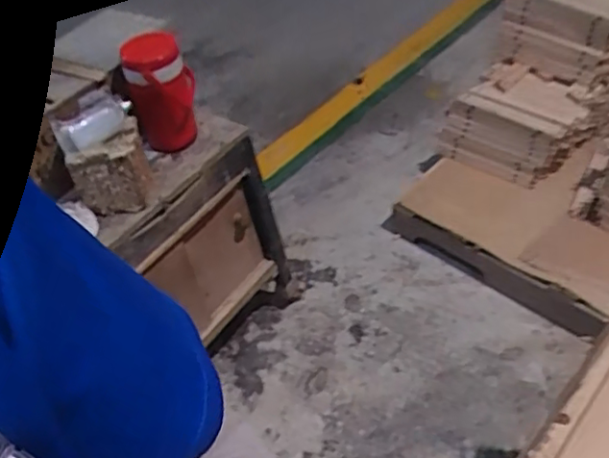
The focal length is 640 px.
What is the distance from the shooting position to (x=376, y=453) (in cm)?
136.7

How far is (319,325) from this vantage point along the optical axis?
1593 millimetres

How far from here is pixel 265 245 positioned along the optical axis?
145.5 cm

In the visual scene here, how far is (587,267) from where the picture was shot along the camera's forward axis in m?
1.522

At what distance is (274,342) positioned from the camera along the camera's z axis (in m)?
1.595

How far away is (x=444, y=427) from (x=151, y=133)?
0.870 meters

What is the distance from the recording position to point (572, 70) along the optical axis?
1.654 metres

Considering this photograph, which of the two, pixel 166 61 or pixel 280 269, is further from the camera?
pixel 280 269

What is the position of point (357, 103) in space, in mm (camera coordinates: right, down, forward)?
(191, -450, 2311)

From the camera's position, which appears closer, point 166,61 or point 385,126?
point 166,61

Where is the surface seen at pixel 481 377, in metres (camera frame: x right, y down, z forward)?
(0.405, 0.339, 1.472)

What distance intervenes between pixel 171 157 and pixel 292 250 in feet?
1.997

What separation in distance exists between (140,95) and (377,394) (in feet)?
2.687

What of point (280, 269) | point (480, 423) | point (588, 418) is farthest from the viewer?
point (280, 269)

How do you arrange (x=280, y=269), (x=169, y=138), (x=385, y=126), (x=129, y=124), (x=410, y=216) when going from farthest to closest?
(x=385, y=126), (x=410, y=216), (x=280, y=269), (x=169, y=138), (x=129, y=124)

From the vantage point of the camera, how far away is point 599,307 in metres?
1.441

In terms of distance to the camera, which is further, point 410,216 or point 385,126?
point 385,126

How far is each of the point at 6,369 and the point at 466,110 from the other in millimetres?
1664

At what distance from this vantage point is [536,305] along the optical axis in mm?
1565

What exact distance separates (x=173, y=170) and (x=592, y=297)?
3.117 ft

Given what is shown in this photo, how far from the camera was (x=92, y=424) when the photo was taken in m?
0.264

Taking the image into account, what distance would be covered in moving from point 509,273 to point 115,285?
55.49 inches

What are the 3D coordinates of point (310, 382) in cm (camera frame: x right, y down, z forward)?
(1.5, 35.7, 149.9)
